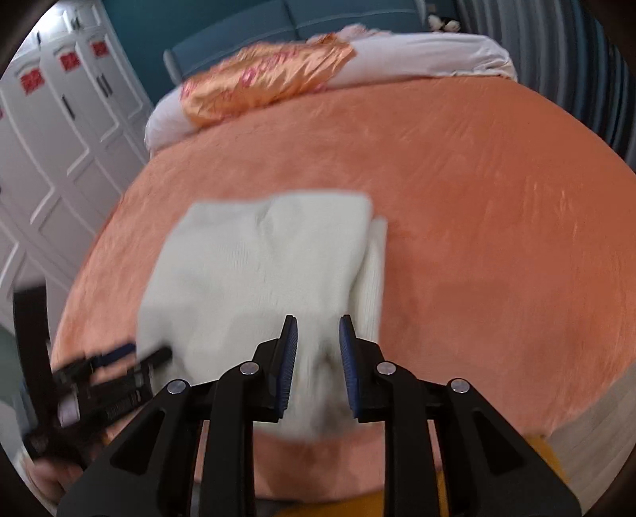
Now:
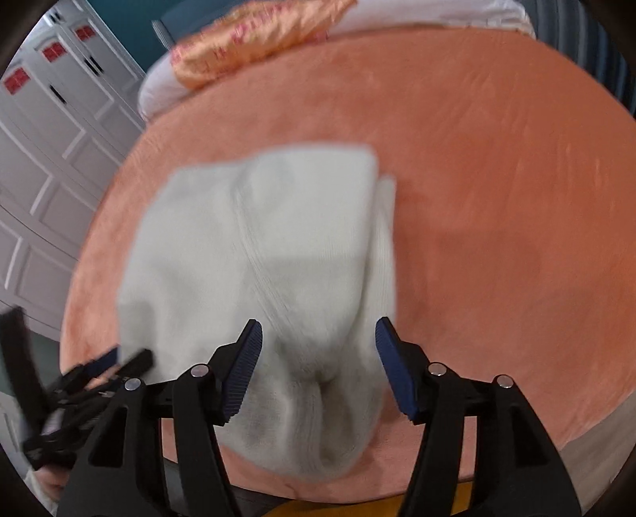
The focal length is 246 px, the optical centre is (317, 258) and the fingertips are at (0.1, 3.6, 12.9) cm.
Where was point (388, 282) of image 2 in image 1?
[379, 300]
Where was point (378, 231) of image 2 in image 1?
[372, 259]
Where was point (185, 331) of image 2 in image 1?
[205, 334]
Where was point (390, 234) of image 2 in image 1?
[382, 262]
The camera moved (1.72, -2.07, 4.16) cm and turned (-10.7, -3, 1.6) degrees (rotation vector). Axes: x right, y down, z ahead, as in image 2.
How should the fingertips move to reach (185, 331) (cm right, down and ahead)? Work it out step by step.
Match in image 1: (205, 334)
Lens distortion: too large to triangulate
Estimated depth: about 15.2 cm
Right of the camera: about -9.5 cm
Down from the camera: about 5.2 cm
From the fingertips = (right, down, depth) - fingertips = (-9.5, 5.2, 15.2) - (0.1, 3.6, 12.9) = (-9.6, 1.6, 2.3) cm
Between the fingers? no
